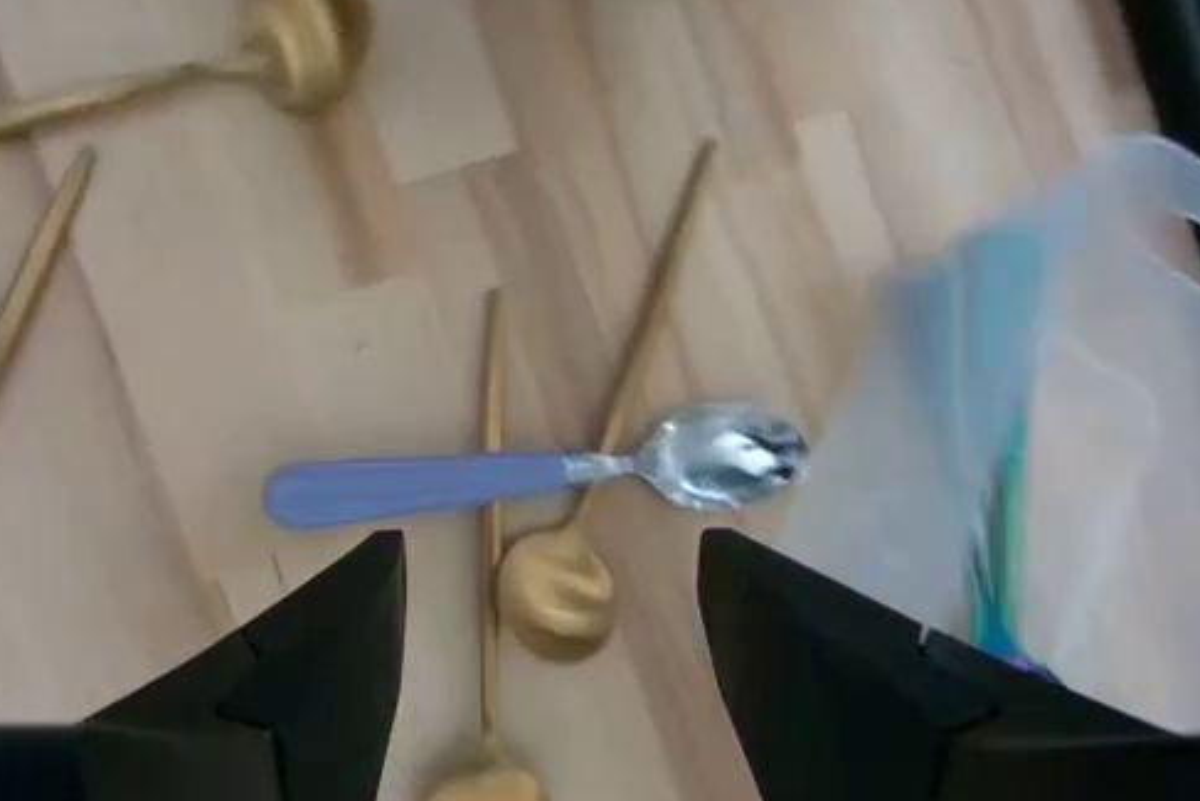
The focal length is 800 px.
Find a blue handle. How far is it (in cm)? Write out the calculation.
Location: (521, 476)
Opposite edges: (264, 499), (567, 480)
Span in the image = sqrt((567 - 264)^2 + (499 - 480)^2) = 304 px
Real span ≈ 8.6 cm
Distance = focal length * real span / span in the image = 800 * 8.6 / 304 = 22.6 cm
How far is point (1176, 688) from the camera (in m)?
0.302
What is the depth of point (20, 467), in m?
0.218
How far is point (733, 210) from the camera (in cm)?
26.9
